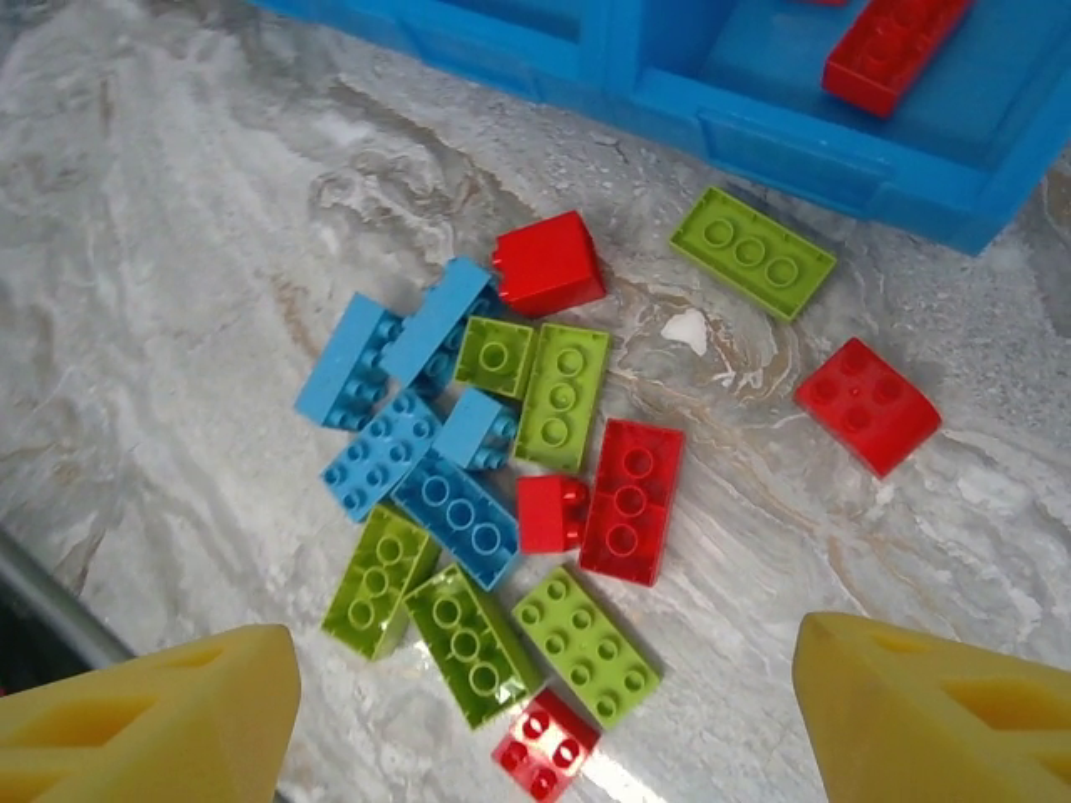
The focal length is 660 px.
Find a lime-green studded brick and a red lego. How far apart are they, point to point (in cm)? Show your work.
Lime-green studded brick: pixel (733, 241), depth: about 28.4 cm
Red lego: pixel (857, 397), depth: about 25.1 cm
Difference in the image plane: about 7.8 cm
Depth difference = 28.4 - 25.1 = 3.3 cm
Distance = sqrt(difference in the image plane^2 + depth difference^2) = sqrt(7.8^2 + 3.3^2) = 8.5 cm
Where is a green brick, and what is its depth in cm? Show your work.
Location: (611, 678)
Edges: (533, 591), (635, 705)
Span in the image = sqrt((635 - 533)^2 + (705 - 591)^2) = 153 px
Real span: about 6.2 cm
Depth = focal length * real span / span in the image = 660 * 6.2 / 153 = 26.7 cm
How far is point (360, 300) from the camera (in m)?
0.310
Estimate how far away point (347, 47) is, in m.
0.373
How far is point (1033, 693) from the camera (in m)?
0.069
